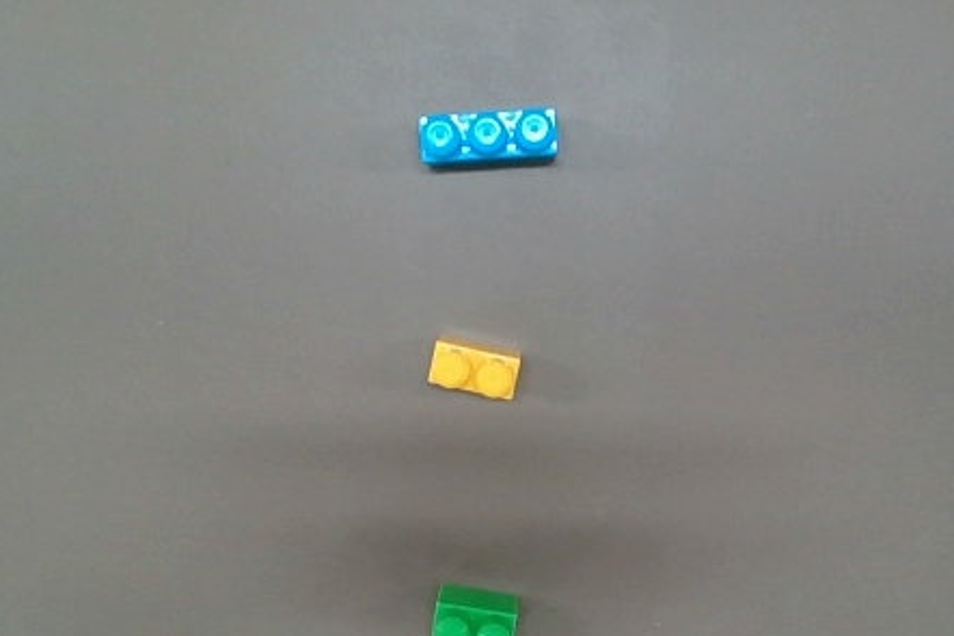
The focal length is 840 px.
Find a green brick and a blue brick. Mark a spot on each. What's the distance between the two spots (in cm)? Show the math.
Green brick: pixel (475, 621), depth ≈ 63.3 cm
Blue brick: pixel (488, 139), depth ≈ 56.7 cm
Offset across the image ≈ 34.7 cm
Depth offset = 63.3 − 56.7 = 6.6 cm
Straight-line distance = √(offset across the image² + depth offset²) = √(34.7² + 6.6²) = 35.3 cm
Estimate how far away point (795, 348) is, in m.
0.636
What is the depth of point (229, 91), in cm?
60.3
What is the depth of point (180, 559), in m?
0.673
